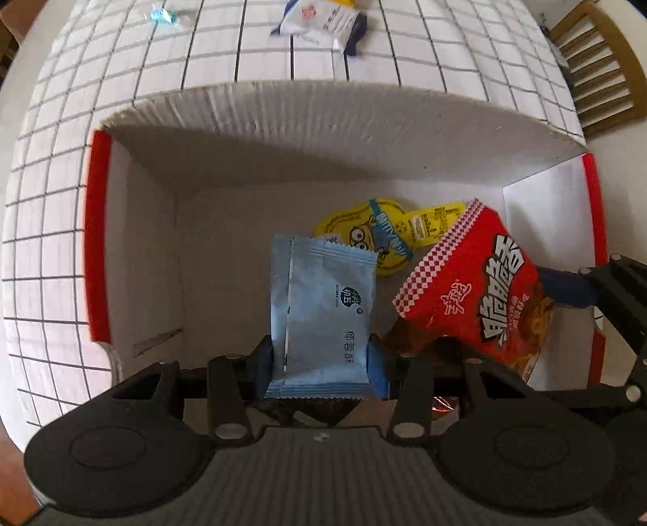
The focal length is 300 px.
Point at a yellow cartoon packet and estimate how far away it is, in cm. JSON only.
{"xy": [380, 227], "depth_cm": 20.2}
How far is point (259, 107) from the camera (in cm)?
11.4
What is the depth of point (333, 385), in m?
0.132
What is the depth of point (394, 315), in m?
0.209
